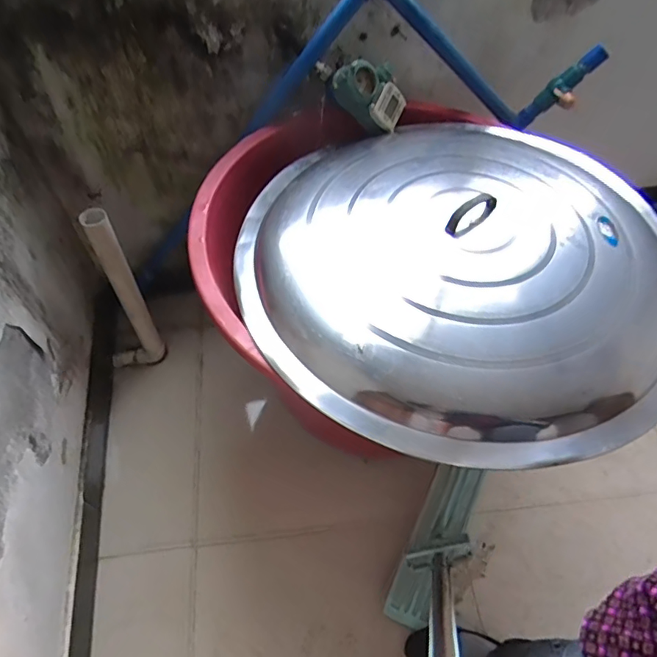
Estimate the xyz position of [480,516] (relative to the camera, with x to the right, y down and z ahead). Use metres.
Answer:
(0.348, 0.429, 1.128)

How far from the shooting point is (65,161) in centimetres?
103.7

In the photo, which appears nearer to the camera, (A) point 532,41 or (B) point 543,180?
(B) point 543,180

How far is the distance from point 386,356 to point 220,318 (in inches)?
10.44

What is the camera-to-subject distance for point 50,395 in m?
0.970

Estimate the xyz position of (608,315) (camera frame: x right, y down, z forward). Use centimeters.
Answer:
(40.1, -1.8, 70.6)

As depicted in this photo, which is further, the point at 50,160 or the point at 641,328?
the point at 50,160

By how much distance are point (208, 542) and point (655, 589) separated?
98.8 cm

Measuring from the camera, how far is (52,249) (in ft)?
3.472

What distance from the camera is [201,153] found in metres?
1.110

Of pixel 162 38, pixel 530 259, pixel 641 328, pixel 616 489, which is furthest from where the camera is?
pixel 616 489

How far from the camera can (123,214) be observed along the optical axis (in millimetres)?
1164

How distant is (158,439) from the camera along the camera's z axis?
1315 millimetres

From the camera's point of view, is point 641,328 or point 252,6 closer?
point 641,328

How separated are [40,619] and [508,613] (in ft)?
2.932

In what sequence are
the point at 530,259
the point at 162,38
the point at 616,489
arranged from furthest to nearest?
the point at 616,489 > the point at 162,38 > the point at 530,259

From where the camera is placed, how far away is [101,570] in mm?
1061

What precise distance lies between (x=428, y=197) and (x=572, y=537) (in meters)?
0.854

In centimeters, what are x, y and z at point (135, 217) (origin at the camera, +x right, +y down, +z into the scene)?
(-46.0, -26.6, 117.8)

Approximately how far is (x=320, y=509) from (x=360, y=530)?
0.103 meters

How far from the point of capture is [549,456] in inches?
24.40

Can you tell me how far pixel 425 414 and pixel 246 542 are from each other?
667 millimetres

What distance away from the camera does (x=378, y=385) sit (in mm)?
671
